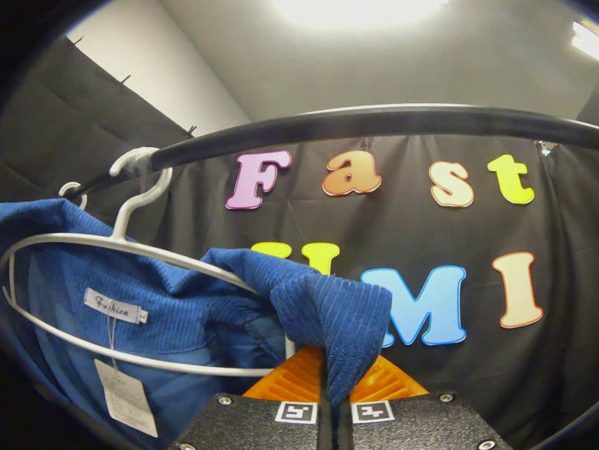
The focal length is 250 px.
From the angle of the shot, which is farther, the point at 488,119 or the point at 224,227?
the point at 224,227

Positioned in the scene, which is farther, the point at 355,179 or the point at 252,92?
the point at 252,92

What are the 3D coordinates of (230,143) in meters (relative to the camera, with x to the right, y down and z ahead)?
(-0.040, -0.051, 0.125)

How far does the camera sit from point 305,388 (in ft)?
0.274

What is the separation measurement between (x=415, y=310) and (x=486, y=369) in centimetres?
34.2

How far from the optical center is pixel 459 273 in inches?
23.81

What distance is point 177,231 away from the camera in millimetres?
1001

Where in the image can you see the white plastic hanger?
(99, 240)

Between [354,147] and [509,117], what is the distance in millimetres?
961

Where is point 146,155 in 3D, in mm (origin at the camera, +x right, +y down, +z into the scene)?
(-120, -59, 151)

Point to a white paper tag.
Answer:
[126,399]

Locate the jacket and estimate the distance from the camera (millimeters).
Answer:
(182,312), 149 millimeters

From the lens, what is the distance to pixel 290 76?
2.021 meters

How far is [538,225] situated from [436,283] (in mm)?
489

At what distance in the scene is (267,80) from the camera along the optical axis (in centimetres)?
210.8

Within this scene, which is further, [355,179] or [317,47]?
[317,47]

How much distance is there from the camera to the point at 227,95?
2.340m

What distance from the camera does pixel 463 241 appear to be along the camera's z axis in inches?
25.41

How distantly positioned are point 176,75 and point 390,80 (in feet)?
6.945

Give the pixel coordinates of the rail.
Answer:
(393, 123)

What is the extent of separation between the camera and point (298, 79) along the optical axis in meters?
2.047
